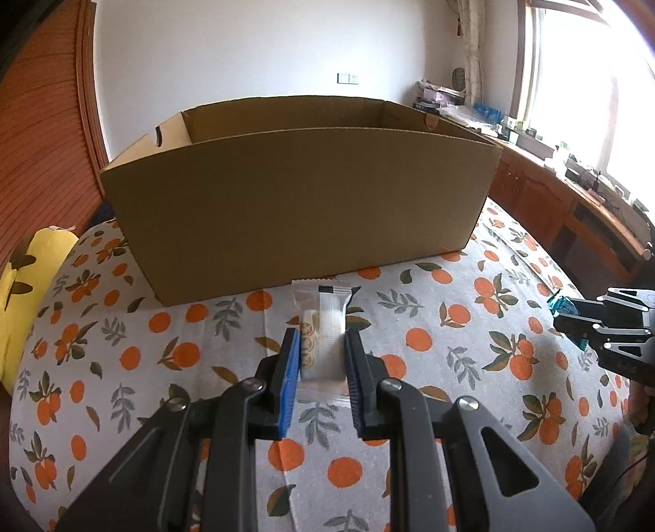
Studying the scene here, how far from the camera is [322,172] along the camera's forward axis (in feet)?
0.468

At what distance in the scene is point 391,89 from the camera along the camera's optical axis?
5.455 ft

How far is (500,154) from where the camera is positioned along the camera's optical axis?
174 millimetres

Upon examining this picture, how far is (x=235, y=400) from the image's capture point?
68 mm

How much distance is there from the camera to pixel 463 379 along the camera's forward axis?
0.146 metres

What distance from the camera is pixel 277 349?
0.529 feet

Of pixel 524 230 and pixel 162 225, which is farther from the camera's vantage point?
pixel 524 230

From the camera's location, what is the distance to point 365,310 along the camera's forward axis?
19.0cm

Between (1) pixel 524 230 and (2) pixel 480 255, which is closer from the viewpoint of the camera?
(2) pixel 480 255

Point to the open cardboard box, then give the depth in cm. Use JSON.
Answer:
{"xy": [302, 196], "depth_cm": 15.1}

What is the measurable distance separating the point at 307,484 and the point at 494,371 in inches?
5.98

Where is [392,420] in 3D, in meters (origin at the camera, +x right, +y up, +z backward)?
(0.020, -0.047, -0.065)

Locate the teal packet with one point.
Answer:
(560, 305)

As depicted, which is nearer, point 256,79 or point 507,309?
point 507,309

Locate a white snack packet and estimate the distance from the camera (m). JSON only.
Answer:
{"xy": [327, 312], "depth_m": 0.127}

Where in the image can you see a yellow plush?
[22,287]

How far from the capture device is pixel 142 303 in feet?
0.585

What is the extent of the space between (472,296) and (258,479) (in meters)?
0.220

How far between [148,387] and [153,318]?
0.061 m

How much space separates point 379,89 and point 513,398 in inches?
85.76

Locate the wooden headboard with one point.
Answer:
(43, 135)

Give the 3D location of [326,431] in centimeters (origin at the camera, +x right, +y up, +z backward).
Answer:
(-0.1, -9.5, -12.3)
